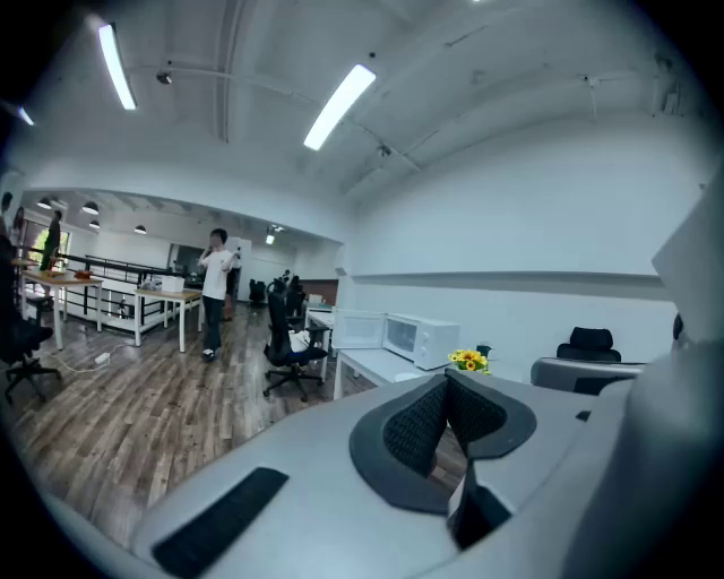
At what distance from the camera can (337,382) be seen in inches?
45.00

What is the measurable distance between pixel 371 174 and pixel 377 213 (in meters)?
0.668

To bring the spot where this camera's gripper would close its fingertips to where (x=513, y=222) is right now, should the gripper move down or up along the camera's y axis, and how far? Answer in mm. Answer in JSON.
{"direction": "up", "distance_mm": 675}

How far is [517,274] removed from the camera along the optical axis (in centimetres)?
128.5

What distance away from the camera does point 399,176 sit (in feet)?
8.204

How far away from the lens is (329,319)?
212.6cm

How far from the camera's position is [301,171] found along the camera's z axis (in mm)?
2730

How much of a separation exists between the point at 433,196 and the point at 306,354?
241.5 cm

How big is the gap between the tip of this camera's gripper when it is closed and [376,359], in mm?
947

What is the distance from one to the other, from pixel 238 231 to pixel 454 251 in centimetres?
621.1

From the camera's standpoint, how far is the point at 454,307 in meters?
1.798

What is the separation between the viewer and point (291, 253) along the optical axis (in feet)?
19.180

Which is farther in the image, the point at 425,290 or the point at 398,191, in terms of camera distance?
the point at 398,191

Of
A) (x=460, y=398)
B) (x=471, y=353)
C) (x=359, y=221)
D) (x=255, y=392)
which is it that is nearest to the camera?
(x=460, y=398)

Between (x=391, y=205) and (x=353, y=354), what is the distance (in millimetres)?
2448

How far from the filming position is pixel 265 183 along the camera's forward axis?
7.867 ft

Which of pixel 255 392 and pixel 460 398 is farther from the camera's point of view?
pixel 255 392

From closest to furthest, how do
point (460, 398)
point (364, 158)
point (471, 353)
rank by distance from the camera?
point (460, 398) → point (471, 353) → point (364, 158)

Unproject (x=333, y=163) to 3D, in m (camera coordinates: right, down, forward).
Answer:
(-0.579, -2.182, 2.554)

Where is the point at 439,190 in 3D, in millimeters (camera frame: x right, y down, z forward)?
(936, -1265, 1926)

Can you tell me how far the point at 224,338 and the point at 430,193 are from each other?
13.339 ft

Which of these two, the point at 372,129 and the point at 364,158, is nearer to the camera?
the point at 372,129

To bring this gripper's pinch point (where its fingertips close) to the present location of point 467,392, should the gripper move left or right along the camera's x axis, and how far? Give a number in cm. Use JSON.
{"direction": "right", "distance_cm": 4.5}

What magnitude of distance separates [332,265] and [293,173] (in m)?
2.155

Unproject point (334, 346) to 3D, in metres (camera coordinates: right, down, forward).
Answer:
(-0.205, 0.369, 1.048)

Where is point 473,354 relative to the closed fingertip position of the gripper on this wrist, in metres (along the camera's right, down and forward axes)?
(0.484, 0.250, 0.576)

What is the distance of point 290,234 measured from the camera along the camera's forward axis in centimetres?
561.0
